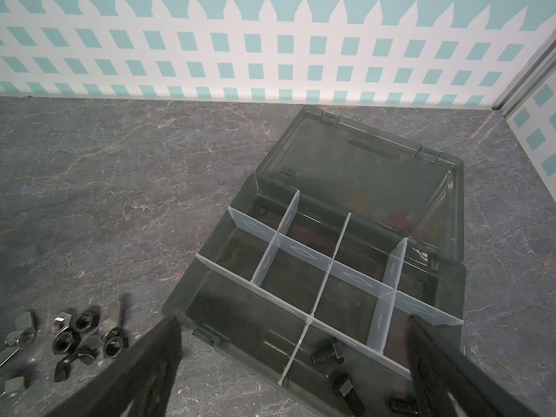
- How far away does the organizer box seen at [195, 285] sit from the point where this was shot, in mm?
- It's 306 millimeters away.
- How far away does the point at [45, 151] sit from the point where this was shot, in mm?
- Roughly 440 millimeters from the viewpoint.
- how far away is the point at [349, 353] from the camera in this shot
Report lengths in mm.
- Roughly 273 millimeters.
